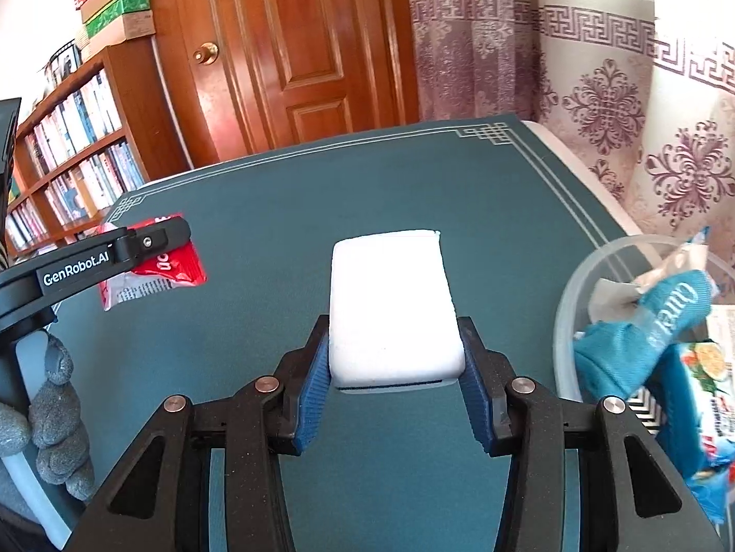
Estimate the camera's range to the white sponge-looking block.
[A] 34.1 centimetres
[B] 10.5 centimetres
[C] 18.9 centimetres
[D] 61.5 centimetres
[B]

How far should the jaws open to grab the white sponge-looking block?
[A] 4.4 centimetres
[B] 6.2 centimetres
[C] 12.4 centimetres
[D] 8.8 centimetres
[A]

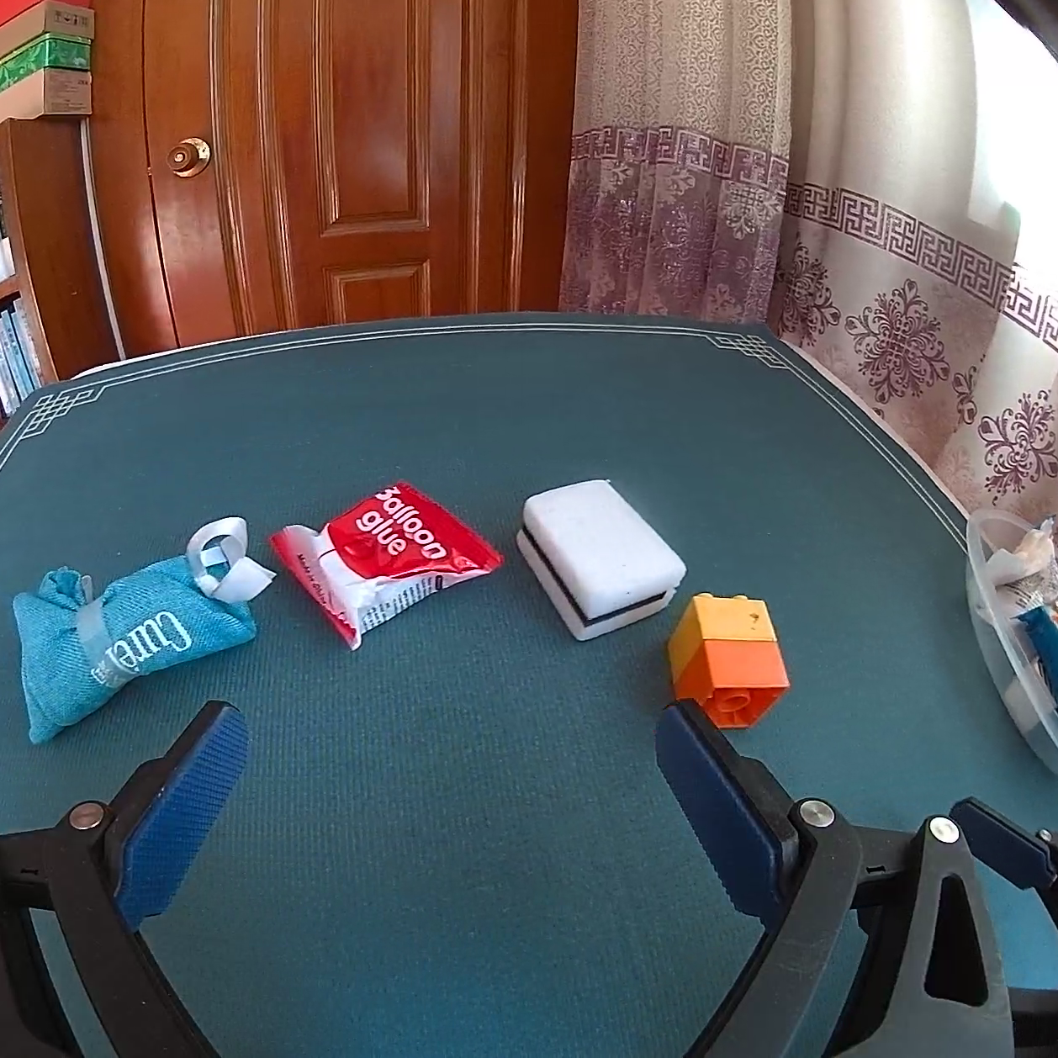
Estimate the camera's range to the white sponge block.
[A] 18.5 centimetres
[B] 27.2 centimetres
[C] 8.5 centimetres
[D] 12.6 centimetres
[A]

